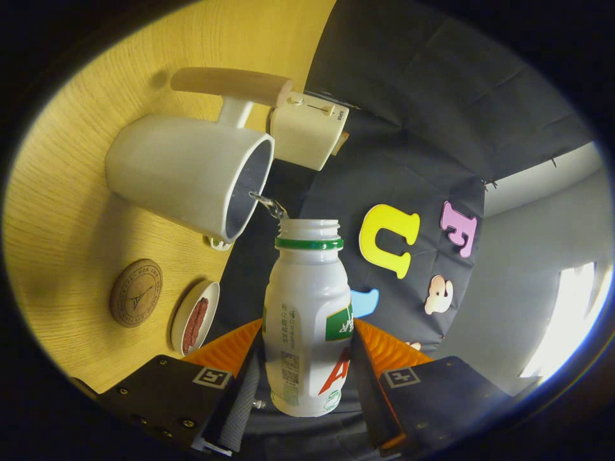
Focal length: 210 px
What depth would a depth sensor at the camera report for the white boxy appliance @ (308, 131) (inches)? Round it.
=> 17 inches
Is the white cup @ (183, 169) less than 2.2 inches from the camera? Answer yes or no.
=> no
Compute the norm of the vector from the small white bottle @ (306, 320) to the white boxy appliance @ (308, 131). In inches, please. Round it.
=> 18 inches
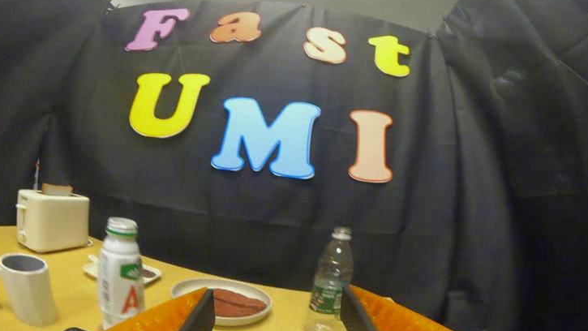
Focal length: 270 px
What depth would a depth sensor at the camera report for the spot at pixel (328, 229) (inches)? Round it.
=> 33 inches
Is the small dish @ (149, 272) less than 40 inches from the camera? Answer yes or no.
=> yes
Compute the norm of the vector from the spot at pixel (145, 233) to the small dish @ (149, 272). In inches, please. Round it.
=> 14 inches
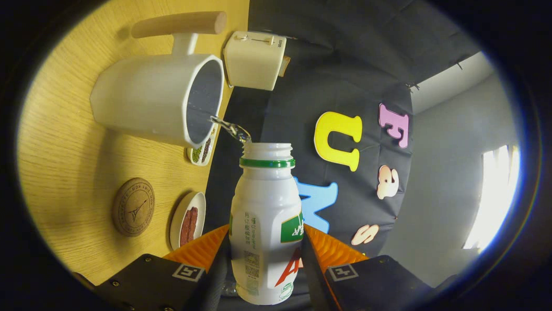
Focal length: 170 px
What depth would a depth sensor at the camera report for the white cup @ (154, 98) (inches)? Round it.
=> 3 inches
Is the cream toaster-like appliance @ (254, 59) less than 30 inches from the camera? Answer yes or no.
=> yes
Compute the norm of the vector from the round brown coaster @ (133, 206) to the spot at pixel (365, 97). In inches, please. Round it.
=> 46 inches
